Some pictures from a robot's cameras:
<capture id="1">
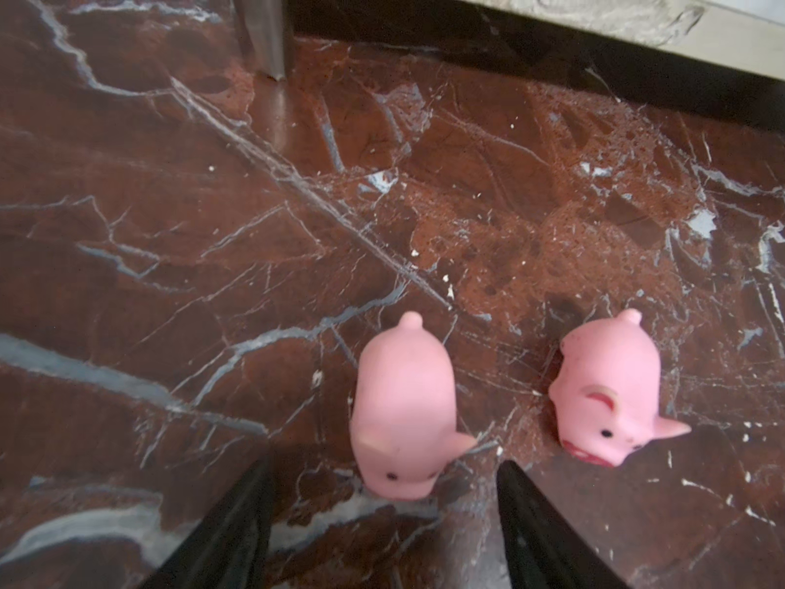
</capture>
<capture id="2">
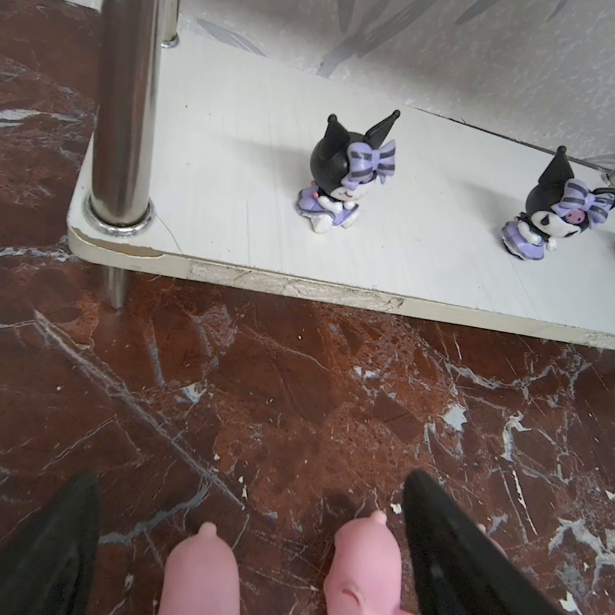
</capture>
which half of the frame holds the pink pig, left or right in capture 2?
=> left
